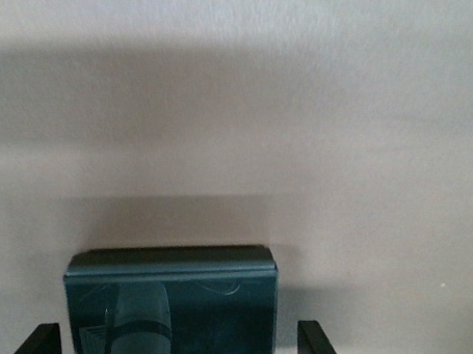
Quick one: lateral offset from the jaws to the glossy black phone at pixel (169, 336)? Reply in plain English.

For the fingers to line up with the glossy black phone at pixel (169, 336), the hand should shift 2 mm left.

